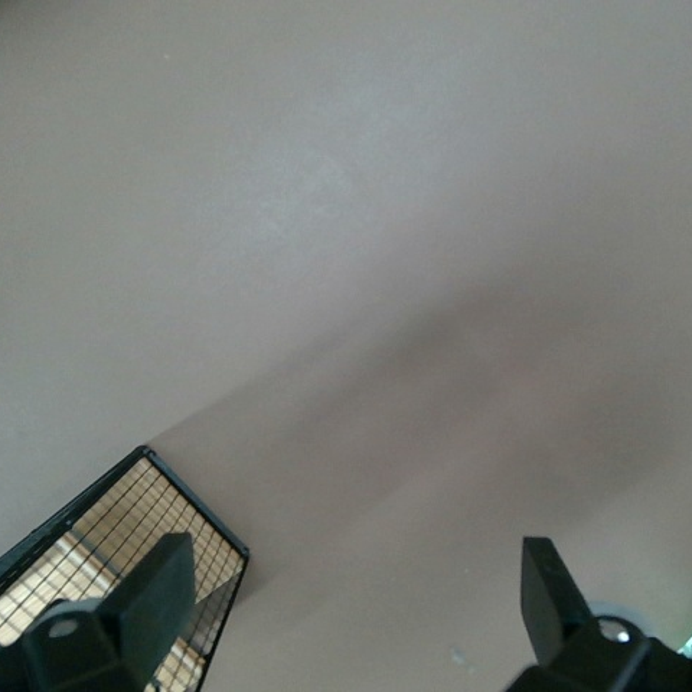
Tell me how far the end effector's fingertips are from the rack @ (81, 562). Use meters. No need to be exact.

0.33

